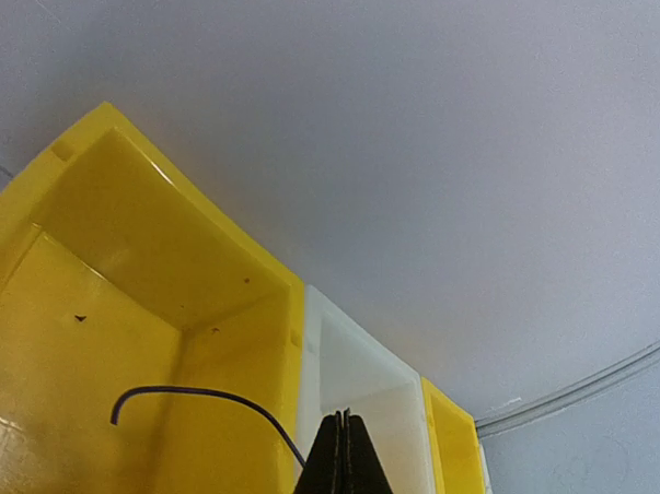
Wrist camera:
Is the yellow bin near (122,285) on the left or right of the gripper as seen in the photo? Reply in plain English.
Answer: That's left.
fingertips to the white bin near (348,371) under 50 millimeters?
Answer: No
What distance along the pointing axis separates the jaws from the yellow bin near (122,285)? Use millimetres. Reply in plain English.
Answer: Something like 68 millimeters.
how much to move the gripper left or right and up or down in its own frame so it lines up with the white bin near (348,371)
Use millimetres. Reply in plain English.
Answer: Go 4 millimeters right and 70 millimeters down.
